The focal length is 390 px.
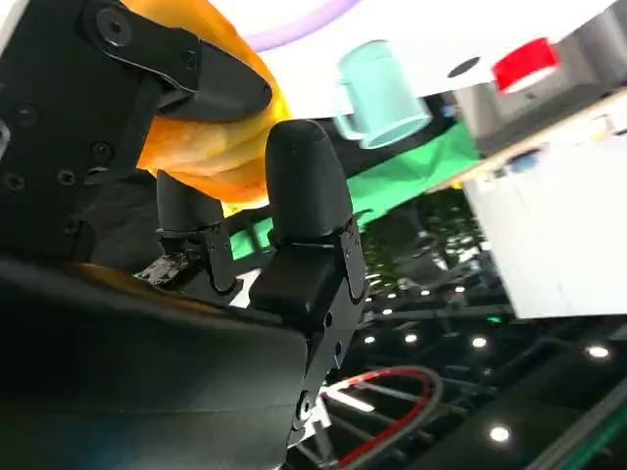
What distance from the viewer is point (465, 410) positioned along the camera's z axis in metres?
3.918

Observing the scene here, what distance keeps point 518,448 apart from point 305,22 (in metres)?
3.552

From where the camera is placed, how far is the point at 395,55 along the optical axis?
0.414 m

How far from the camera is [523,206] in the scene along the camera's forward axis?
2310mm

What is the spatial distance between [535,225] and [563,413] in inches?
68.37

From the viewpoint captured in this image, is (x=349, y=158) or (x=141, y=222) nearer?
(x=141, y=222)

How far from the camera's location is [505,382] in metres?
3.929

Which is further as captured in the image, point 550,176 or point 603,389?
point 603,389

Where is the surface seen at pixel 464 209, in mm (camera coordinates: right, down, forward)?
(1523, -296, 3875)

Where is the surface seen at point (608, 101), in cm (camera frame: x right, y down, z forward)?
(120.6, -56.2, 155.4)

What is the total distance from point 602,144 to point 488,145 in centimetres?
51.1

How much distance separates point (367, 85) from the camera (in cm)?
39.7

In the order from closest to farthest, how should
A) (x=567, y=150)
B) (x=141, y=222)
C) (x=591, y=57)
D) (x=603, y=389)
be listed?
1. (x=141, y=222)
2. (x=591, y=57)
3. (x=567, y=150)
4. (x=603, y=389)

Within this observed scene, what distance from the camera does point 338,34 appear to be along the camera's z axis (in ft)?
1.194

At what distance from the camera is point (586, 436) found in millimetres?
2481

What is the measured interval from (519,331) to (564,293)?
7.187ft

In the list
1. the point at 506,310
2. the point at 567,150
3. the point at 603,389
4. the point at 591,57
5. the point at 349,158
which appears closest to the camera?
the point at 349,158

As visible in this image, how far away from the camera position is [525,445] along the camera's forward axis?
9.585ft

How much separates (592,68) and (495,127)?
0.482 m

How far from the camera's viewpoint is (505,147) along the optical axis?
6.602 ft

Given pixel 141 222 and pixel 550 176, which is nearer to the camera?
pixel 141 222

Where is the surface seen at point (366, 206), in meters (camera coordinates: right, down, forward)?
(0.149, -0.091, 1.089)

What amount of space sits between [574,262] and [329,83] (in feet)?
7.479
